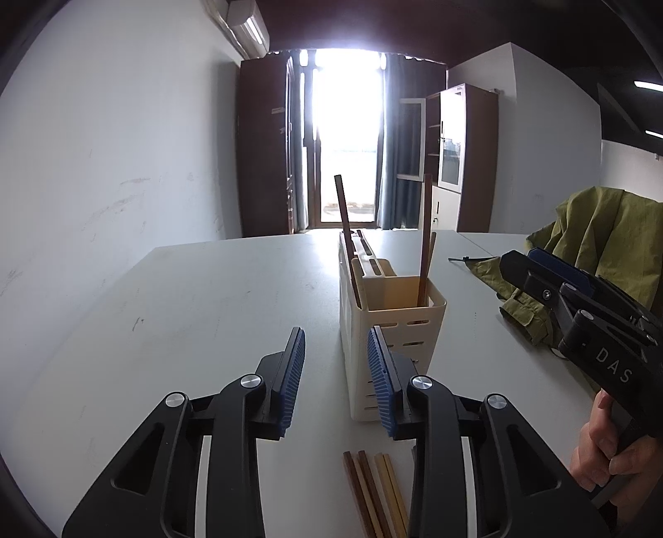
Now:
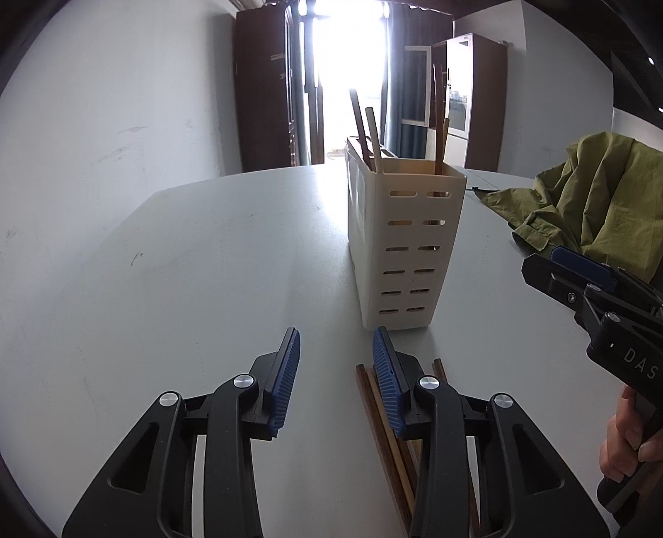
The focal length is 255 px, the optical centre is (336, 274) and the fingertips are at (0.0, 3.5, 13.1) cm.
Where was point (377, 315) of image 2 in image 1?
[363, 410]
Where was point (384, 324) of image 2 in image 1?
[370, 417]
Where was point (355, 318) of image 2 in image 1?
[344, 409]
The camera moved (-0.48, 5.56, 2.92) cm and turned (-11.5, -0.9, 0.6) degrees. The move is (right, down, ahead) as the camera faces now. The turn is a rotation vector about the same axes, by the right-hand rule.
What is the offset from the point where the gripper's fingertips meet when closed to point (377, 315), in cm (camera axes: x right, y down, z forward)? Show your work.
Same point in image 1: (363, 410)
Lens distortion: too large to triangulate
Depth by eye ≈ 23.8 cm
Right of the camera = (x − centre x) × depth ÷ focal length = (377 − 336) × 23.8 ÷ 255 = 3.8 cm
Down from the camera = (y − centre y) × depth ÷ focal length = (315 − 274) × 23.8 ÷ 255 = 3.8 cm
Offset = (right, down, depth) − fingertips = (3.8, 3.8, 23.8) − (0.0, 3.5, 13.1) = (3.8, 0.3, 10.7) cm
Between the fingers? no
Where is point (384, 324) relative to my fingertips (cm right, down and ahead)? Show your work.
Same point in image 1: (370, 417)
Lens distortion: too large to triangulate
Depth by eye ≈ 24.7 cm
Right of the camera ≈ 4.8 cm
Down from the camera ≈ 5.0 cm
Offset = (right, down, depth) − fingertips = (4.8, 5.0, 24.7) − (0.0, 3.5, 13.1) = (4.8, 1.5, 11.6) cm
Between the fingers? no
